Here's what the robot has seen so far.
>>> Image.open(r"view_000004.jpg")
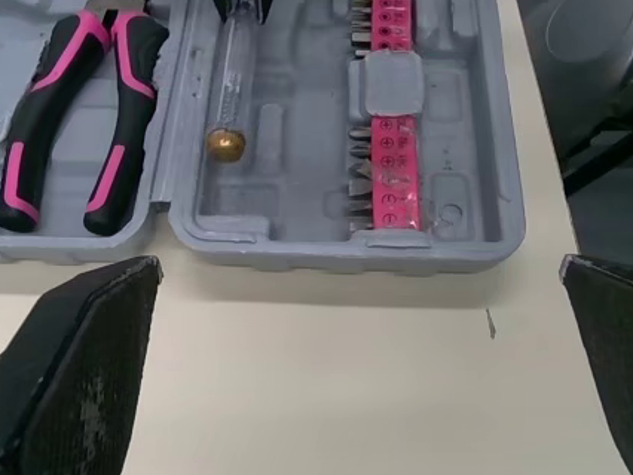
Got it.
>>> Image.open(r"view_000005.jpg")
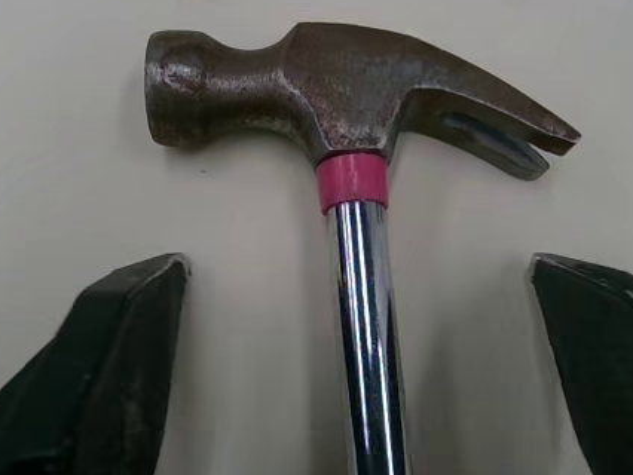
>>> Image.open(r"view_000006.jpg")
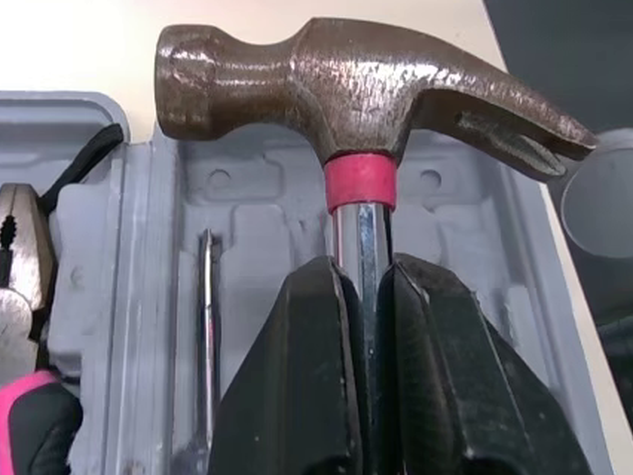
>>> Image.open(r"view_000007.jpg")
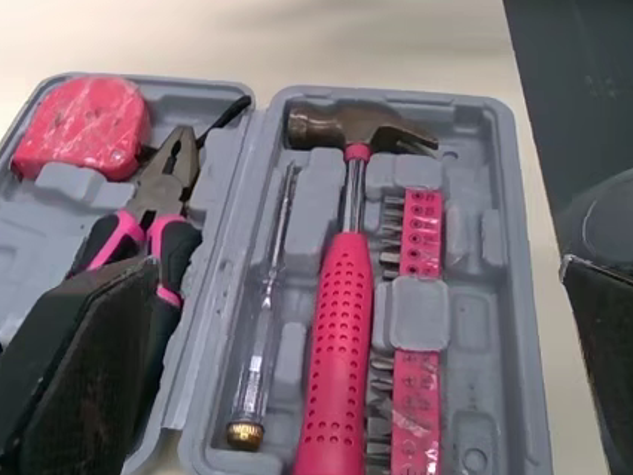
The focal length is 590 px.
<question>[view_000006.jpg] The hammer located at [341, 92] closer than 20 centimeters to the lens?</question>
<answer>Yes.</answer>
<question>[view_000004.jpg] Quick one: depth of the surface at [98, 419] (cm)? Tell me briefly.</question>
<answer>Approximately 7.3 centimeters.</answer>
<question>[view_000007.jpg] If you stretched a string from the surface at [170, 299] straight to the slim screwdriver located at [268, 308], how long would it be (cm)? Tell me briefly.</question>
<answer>About 3.9 centimeters.</answer>
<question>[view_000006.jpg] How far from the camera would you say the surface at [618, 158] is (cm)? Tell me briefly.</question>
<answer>Looks like 28.4 centimeters.</answer>
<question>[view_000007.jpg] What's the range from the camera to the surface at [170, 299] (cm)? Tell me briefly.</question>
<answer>I'd say 22.9 centimeters.</answer>
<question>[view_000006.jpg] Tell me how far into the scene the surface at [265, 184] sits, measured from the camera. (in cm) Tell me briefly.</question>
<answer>Roughly 19.1 centimeters.</answer>
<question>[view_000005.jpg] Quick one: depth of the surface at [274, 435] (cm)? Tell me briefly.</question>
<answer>It's roughly 9.6 centimeters from the lens.</answer>
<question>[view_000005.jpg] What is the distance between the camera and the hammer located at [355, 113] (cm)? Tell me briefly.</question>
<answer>Depth: 9.7 centimeters.</answer>
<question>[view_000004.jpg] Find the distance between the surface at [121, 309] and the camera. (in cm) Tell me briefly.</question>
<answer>The camera is 8.2 centimeters from the surface at [121, 309].</answer>
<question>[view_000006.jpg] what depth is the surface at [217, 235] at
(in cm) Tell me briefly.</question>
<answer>Maybe 17.5 centimeters.</answer>
